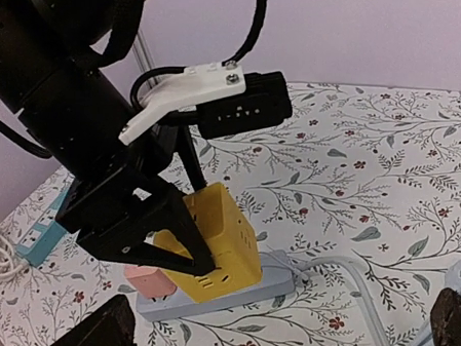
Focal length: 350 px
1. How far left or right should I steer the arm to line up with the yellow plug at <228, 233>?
That's 32 mm left.
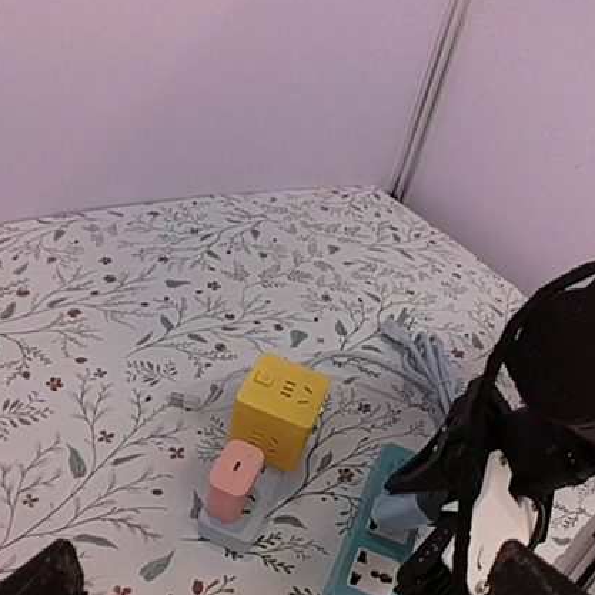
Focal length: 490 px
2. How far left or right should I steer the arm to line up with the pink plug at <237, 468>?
That's 33 mm left.
